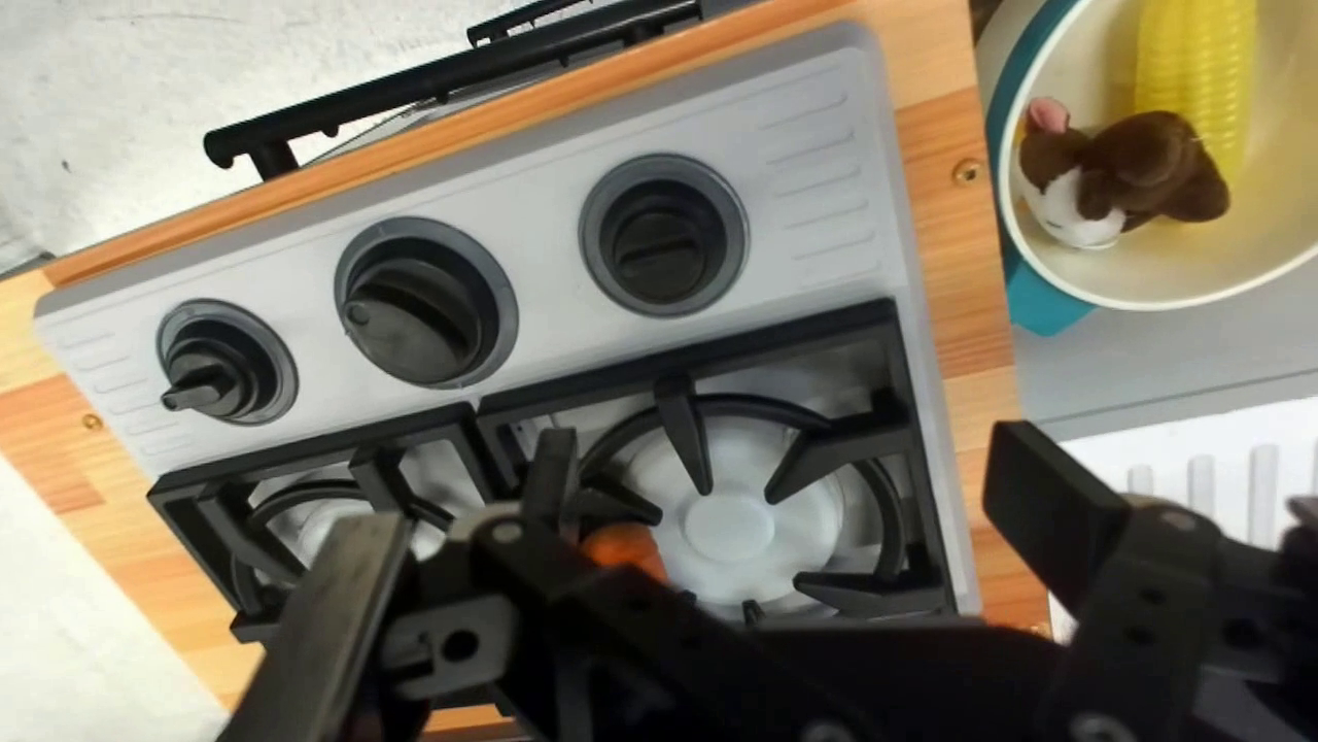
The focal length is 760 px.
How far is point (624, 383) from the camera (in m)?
0.236
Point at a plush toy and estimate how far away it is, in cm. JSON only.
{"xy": [1123, 176], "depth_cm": 25.0}
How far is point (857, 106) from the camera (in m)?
0.196
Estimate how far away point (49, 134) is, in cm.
82.4
